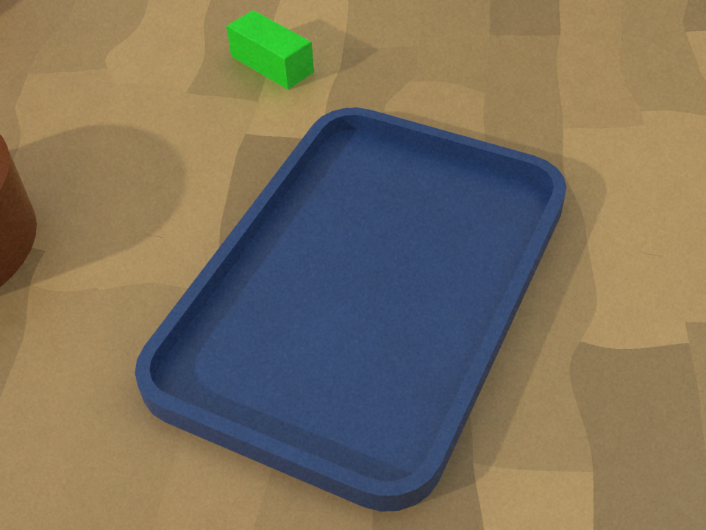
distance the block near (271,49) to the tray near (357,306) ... 0.195 metres.
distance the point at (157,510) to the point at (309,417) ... 0.078 metres.
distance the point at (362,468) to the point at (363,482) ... 0.017 metres.
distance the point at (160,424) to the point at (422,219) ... 0.176 metres.
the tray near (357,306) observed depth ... 0.462 metres.
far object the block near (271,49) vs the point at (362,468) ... The block near (271,49).
